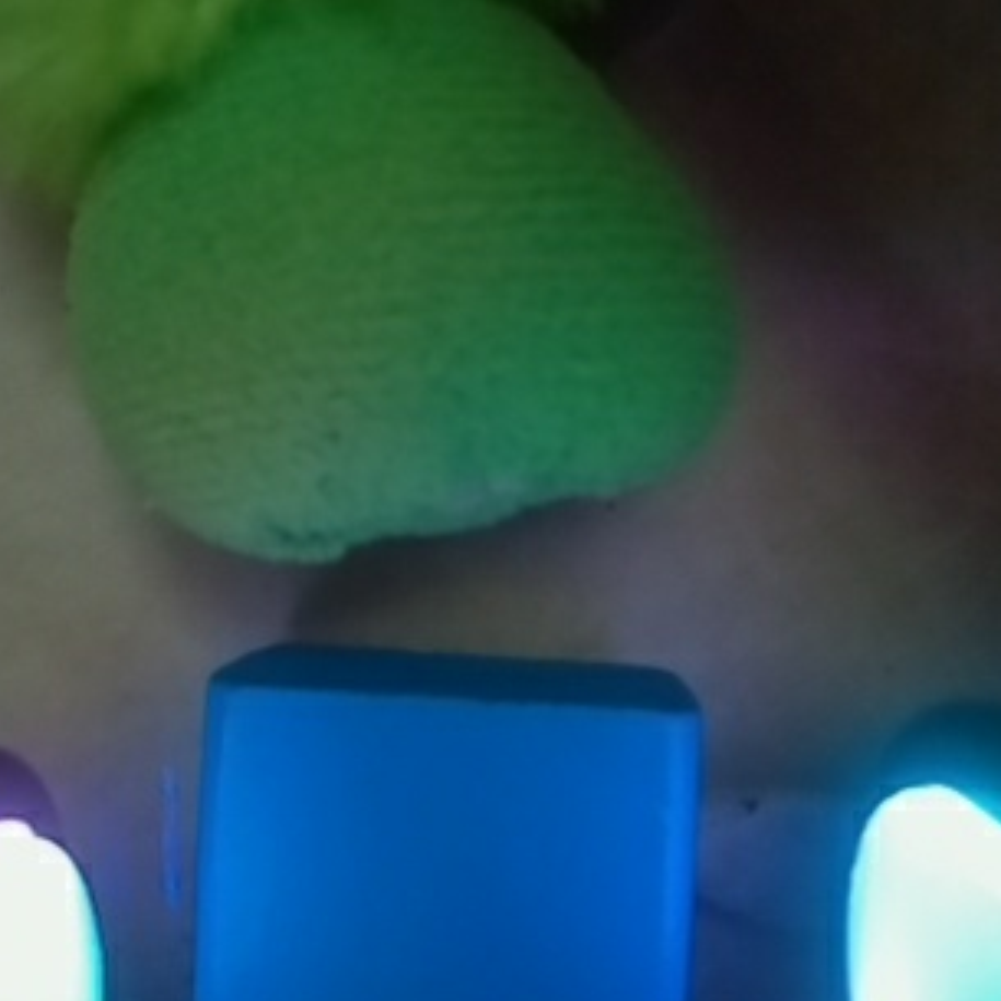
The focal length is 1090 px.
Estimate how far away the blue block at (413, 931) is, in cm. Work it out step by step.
Physical span ≈ 3.1 cm
Edge pixels: (199, 921), (687, 945)
Apparent span = √((687 − 199)² + (945 − 921)²) = 489 px
Distance = focal length × physical span ÷ apparent span = 1090 × 3.1 ÷ 489 = 6.9 cm
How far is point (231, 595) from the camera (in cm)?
9.1
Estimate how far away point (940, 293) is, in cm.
8.7
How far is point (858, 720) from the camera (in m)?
0.087
